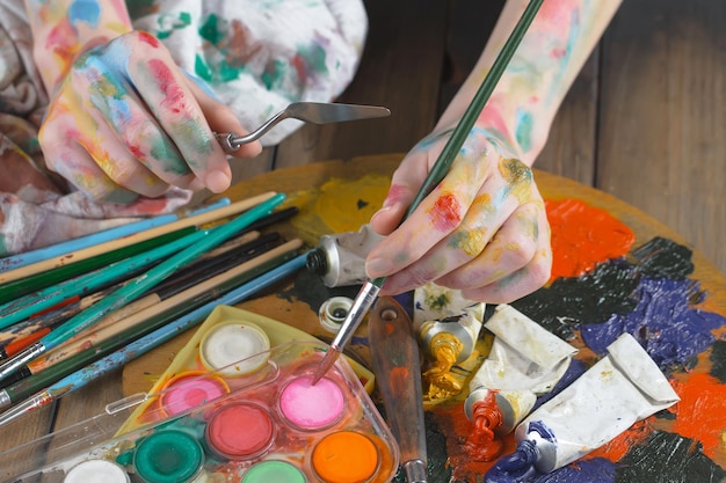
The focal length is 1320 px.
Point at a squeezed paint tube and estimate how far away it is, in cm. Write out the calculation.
Position in the image: (512, 378)
Edges: (474, 456), (537, 323)
Size in pixels = √((537 − 474)² + (456 − 323)²) = 147 px
Real size ≈ 6.3 cm
Distance = focal length × real size ÷ size in pixels = 1320 × 6.3 ÷ 147 = 56.6 cm
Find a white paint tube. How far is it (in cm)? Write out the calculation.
Position in the image: (587, 412)
Edges: (487, 480), (654, 364)
Size in pixels = √((654 − 487)² + (480 − 364)²) = 203 px
Real size ≈ 8.4 cm
Distance = focal length × real size ÷ size in pixels = 1320 × 8.4 ÷ 203 = 54.6 cm
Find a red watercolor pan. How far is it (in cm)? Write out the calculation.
Position in the image: (240, 431)
Edges: (205, 436), (275, 426)
Size in pixels = √((275 − 205)² + (436 − 426)²) = 71 px
Real size ≈ 2.8 cm
Distance = focal length × real size ÷ size in pixels = 1320 × 2.8 ÷ 71 = 52.1 cm
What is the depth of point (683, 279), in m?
0.608
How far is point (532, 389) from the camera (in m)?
0.552
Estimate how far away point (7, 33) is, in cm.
65.4
